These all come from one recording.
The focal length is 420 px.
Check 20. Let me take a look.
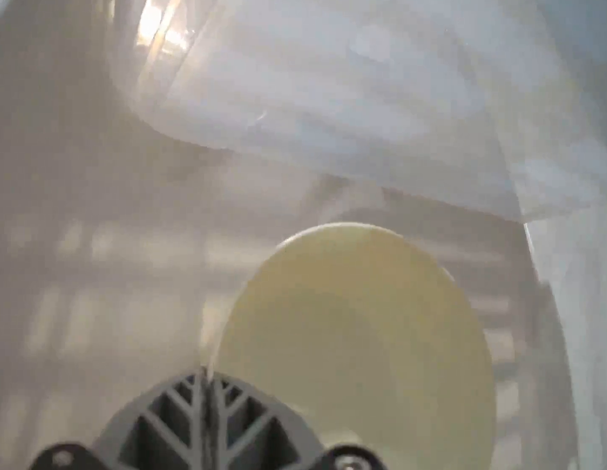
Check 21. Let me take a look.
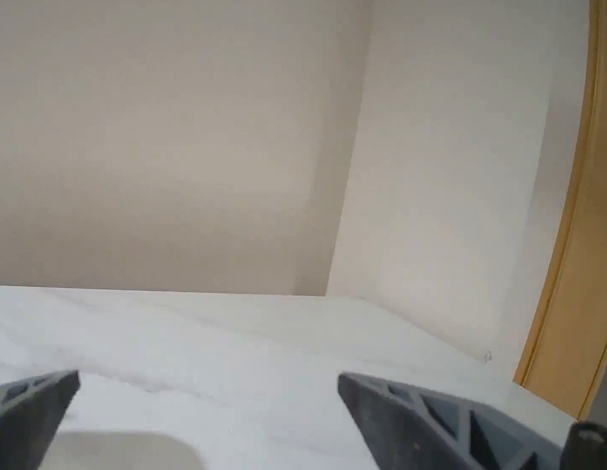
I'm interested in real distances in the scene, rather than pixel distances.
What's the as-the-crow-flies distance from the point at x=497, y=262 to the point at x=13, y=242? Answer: 39.7in
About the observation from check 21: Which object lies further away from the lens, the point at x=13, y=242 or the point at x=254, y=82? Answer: the point at x=254, y=82
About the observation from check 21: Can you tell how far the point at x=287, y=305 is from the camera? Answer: 35.9in
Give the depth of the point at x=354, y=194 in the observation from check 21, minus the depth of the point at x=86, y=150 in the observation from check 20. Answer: 39.8in
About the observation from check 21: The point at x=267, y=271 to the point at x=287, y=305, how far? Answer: 9.4in
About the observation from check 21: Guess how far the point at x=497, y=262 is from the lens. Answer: 31.1in
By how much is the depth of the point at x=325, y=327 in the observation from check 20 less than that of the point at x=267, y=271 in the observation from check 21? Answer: 37.4in
